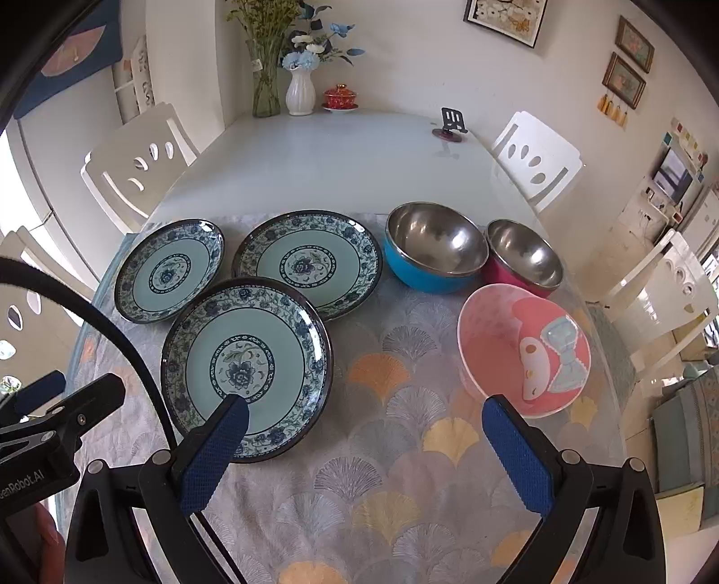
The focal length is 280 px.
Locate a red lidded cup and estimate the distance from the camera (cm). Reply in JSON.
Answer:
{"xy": [340, 97], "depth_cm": 63.2}

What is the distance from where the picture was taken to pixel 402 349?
0.276m

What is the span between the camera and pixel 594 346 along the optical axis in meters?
0.297

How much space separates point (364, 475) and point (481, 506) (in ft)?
0.383

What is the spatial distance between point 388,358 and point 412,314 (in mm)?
60

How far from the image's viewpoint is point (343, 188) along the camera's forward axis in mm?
426

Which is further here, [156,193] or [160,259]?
[156,193]

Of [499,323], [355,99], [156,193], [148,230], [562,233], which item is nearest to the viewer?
[499,323]

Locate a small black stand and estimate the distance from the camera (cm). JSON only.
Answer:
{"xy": [452, 124], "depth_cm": 61.1}

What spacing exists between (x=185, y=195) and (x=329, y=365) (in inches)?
17.49

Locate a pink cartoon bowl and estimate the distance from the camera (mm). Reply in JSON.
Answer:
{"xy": [524, 348], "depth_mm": 273}

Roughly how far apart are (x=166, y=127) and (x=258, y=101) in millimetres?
305

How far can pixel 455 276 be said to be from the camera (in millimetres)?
257

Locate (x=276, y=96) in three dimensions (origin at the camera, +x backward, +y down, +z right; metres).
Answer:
(-0.626, -0.694, -0.266)

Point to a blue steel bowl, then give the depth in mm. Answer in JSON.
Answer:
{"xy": [434, 247], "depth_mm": 316}

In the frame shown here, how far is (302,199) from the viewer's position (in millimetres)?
398

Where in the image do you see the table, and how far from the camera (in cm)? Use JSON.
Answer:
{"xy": [333, 153], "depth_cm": 50.9}

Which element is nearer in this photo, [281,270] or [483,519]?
[483,519]

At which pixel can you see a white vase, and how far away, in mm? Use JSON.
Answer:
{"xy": [299, 95], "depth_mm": 605}

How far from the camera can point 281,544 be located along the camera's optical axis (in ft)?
0.547

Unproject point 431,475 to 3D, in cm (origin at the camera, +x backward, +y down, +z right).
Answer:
(-21.1, 13.9, 6.2)

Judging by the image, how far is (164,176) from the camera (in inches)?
19.41

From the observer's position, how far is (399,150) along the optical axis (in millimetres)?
551
